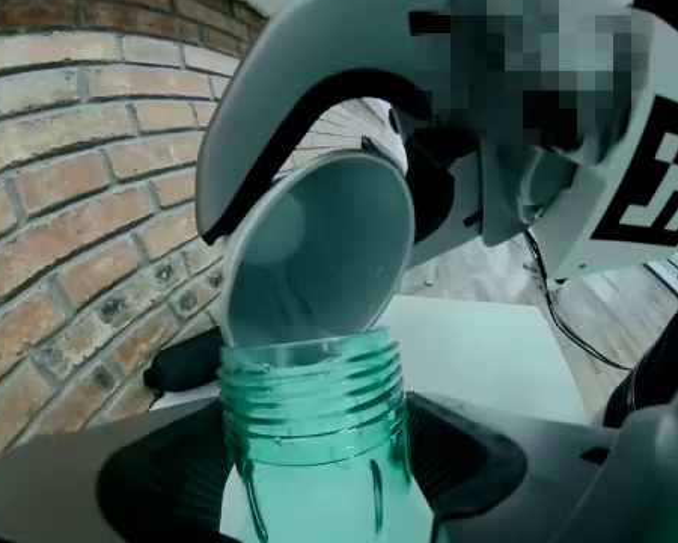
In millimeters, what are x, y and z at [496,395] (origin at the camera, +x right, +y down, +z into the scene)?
(206, 155, 242)

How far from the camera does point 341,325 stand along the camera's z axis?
11.1cm

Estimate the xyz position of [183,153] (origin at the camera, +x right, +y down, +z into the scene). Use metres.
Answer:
(-0.247, -0.197, 0.301)

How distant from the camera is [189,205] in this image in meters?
0.33

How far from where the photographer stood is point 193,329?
33.5 cm

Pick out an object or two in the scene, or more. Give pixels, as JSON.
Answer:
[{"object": "cup", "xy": [315, 267]}, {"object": "clear green bottle", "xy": [315, 478]}]

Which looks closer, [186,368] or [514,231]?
[514,231]

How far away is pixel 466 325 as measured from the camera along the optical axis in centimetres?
36.0

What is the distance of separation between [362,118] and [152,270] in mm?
1984

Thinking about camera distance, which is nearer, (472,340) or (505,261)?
(472,340)

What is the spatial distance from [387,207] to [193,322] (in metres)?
0.37

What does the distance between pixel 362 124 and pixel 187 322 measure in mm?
1977

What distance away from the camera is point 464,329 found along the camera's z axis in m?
0.35

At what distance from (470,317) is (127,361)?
542 mm

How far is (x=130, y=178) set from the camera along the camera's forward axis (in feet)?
0.73

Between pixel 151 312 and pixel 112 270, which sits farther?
pixel 151 312

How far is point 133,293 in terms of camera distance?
0.24 meters

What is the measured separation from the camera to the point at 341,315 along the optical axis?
11.2 centimetres
